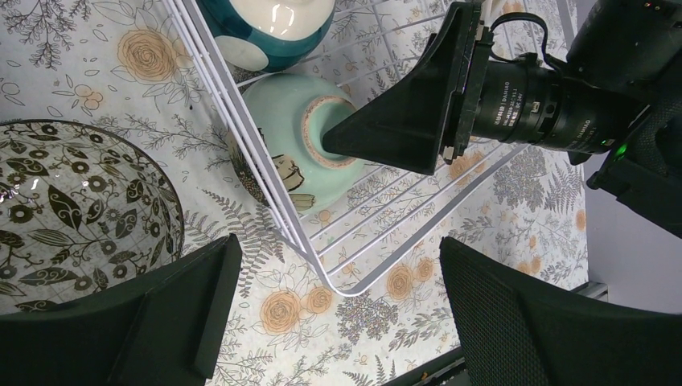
Question: Gripper aimed at the teal bowl @ (x=297, y=104), within 0.02 metres?
Answer: no

Question: State the distance between the gripper fingertips and the dark floral bowl @ (x=91, y=211).
Answer: 0.174 metres from the fingertips.

Question: How far ahead, along the approach direction, is the teal bowl @ (x=297, y=104) from the gripper fingers?
Answer: About 0.121 metres, forward only.

